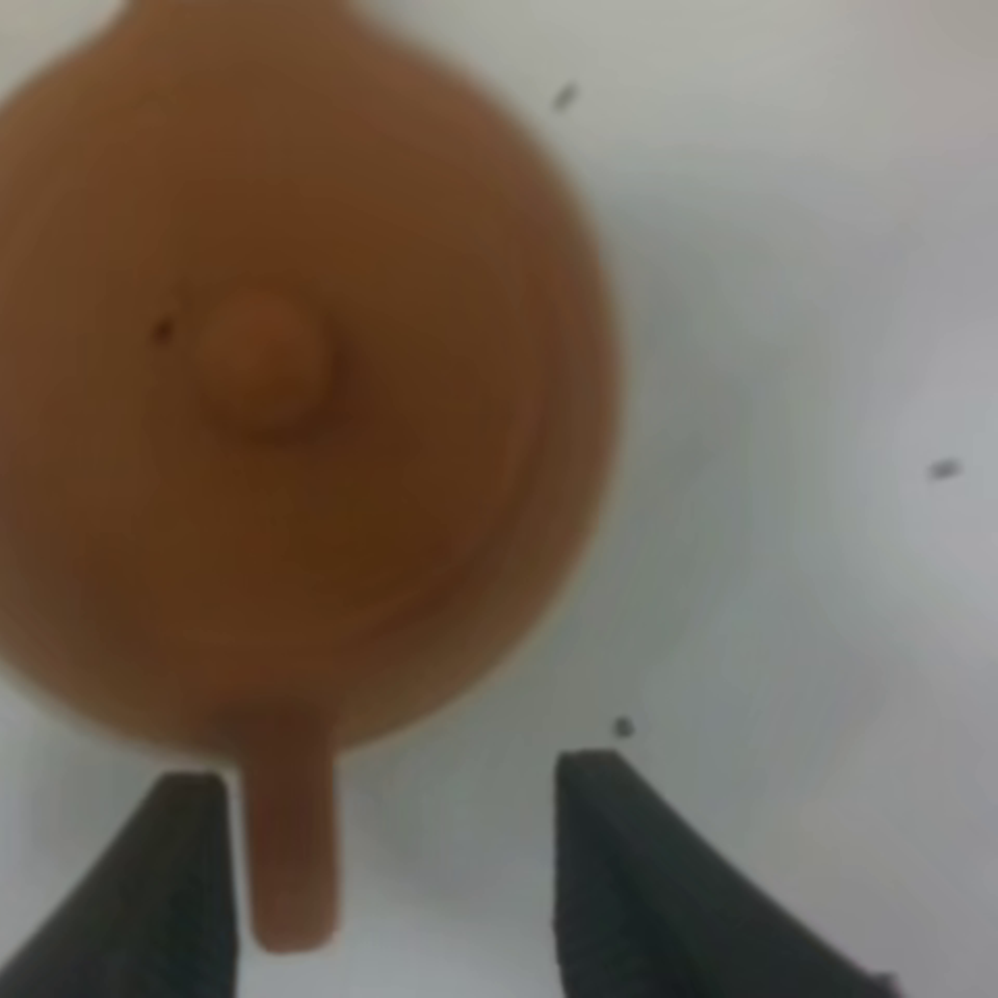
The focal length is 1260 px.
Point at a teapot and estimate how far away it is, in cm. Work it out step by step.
Pixel: (252, 408)
Edge pixels: (46, 693), (454, 76)
Size in pixels = sqrt((454 - 46)**2 + (693 - 76)**2) = 740 px
True size ~ 11.4 cm
Distance = focal length * true size / size in pixels = 1260 * 11.4 / 740 = 19.4 cm
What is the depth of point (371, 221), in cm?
19.0
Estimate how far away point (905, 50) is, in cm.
20.7
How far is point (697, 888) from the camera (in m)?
0.090
